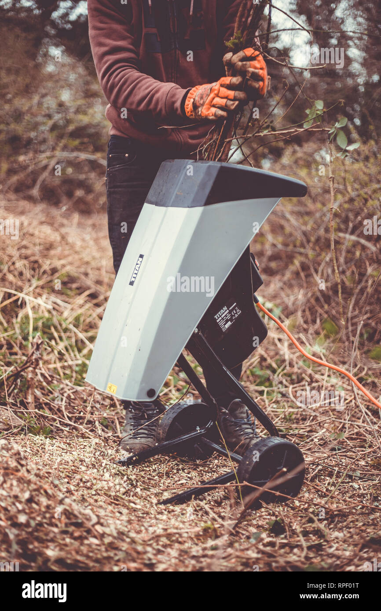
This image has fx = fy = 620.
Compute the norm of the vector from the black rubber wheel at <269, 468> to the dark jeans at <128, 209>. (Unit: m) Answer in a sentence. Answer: I get 0.91 metres.
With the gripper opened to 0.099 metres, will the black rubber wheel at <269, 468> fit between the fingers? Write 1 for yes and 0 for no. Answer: 0
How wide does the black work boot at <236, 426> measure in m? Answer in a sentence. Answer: My estimate is 0.10 metres.
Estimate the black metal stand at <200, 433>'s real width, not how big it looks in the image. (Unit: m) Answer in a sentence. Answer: I'd put it at 0.46 metres.
